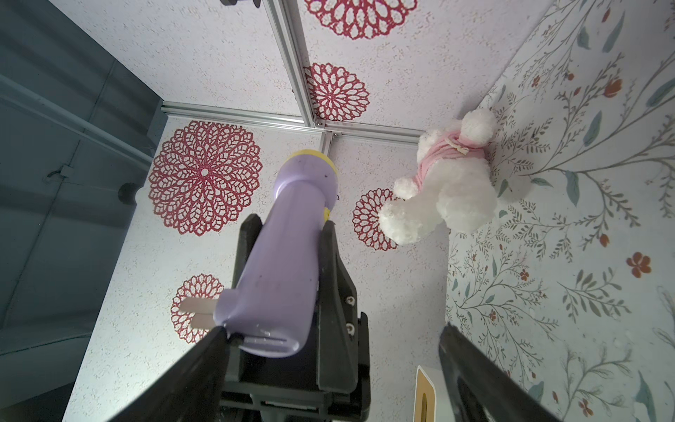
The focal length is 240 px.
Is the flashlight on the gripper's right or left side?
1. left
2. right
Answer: 1
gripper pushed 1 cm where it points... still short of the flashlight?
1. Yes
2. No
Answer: 1
